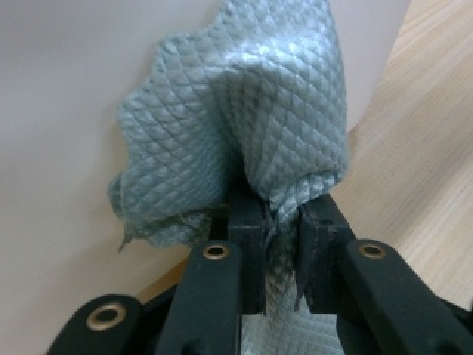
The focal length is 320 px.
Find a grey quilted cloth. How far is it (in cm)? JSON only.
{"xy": [234, 114], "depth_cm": 8.0}
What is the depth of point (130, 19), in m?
0.066
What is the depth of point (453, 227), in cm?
15.3
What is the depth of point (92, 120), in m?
0.073
